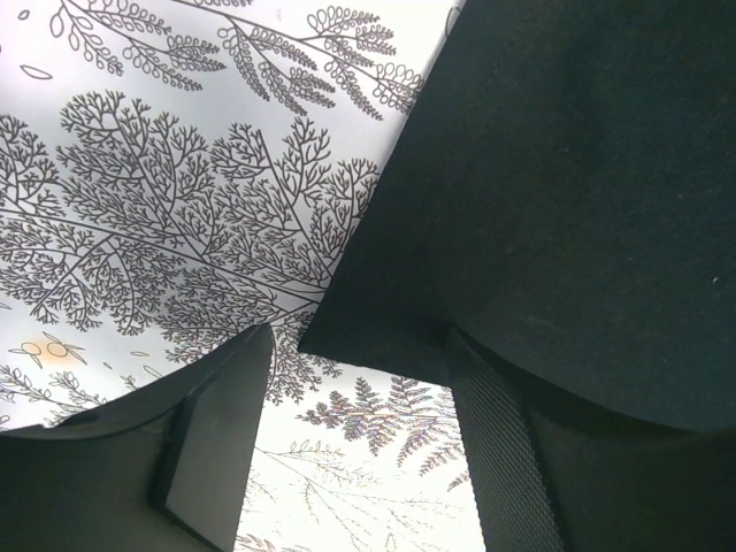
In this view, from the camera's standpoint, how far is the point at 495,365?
0.346ft

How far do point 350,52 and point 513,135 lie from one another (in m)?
0.045

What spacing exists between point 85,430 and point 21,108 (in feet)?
0.299

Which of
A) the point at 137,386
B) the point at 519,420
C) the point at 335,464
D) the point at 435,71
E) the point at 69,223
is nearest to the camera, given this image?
the point at 519,420

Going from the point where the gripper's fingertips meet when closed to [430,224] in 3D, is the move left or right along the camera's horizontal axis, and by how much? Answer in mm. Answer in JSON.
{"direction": "right", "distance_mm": 22}

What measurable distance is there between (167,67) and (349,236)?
0.061 m

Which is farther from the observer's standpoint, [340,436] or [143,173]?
[340,436]

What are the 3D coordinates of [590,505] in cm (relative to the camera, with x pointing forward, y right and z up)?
(5.8, 3.0, -2.9)

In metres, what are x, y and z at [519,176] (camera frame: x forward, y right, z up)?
(0.119, 0.042, 0.027)

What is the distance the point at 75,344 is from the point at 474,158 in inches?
5.64

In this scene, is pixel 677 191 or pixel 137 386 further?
pixel 137 386

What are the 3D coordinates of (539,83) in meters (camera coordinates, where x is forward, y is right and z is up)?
(0.106, 0.043, 0.046)

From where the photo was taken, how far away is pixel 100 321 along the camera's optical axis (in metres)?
0.148

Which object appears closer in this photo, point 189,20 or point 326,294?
point 189,20

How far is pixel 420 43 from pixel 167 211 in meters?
0.079

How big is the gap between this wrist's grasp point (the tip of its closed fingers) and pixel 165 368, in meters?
0.070

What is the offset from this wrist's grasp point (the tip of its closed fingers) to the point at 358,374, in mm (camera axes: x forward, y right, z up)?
(12, 1, -16)

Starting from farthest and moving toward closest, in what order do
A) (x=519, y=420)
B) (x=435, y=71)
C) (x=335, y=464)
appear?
(x=335, y=464) > (x=435, y=71) > (x=519, y=420)

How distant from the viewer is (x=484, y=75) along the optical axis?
0.105m

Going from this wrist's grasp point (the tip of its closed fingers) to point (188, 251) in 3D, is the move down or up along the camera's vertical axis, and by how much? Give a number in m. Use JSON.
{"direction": "up", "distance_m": 0.026}

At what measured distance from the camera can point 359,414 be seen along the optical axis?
0.570ft

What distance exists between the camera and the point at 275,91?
10.7cm

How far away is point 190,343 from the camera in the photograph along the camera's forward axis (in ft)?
0.503

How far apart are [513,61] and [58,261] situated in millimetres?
138

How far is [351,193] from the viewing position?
122 millimetres

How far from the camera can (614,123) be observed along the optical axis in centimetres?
11.1

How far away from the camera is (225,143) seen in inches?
4.50
